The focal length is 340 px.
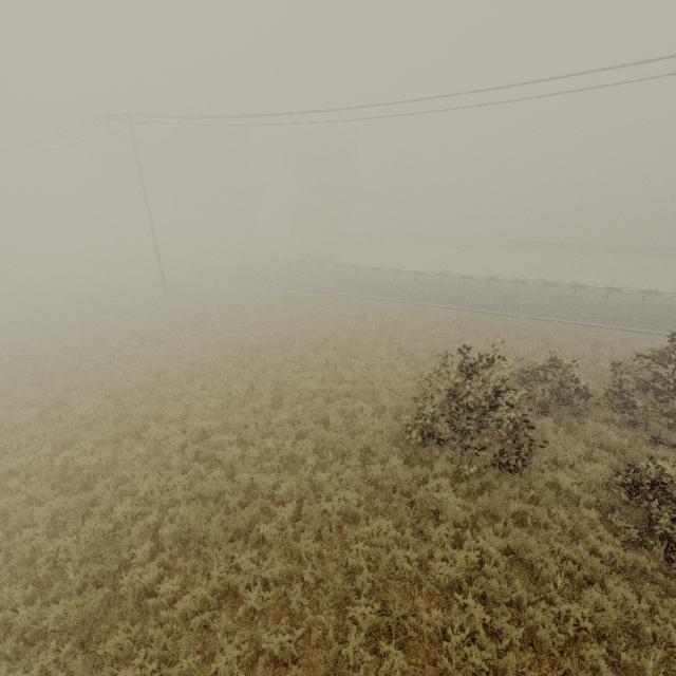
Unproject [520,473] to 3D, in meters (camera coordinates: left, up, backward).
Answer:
(-4.97, -3.70, -9.22)

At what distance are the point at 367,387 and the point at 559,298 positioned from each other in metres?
19.1

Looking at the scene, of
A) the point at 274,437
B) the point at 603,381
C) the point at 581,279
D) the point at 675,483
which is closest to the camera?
the point at 675,483

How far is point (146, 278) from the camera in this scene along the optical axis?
98.9 ft

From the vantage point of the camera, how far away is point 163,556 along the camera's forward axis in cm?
675

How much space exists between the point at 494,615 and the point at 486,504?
2.31 meters

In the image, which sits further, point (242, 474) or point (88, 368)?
point (88, 368)

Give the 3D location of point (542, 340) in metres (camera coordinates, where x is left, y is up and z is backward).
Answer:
(-10.64, -0.14, -17.59)

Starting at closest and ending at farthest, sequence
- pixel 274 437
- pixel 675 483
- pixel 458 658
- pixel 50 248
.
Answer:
1. pixel 458 658
2. pixel 675 483
3. pixel 274 437
4. pixel 50 248

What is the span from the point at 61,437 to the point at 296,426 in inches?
272

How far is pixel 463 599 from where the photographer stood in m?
6.32

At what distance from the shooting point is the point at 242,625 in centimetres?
594

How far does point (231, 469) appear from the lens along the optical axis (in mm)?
8891

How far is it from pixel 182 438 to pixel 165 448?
0.53 m

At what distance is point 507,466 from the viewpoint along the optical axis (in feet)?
27.0

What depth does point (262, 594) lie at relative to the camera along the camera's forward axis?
19.8ft

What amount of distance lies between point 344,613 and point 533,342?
1553 centimetres

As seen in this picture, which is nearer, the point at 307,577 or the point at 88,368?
the point at 307,577

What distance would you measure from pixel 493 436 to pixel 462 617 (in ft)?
19.4

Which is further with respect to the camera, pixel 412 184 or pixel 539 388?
pixel 412 184
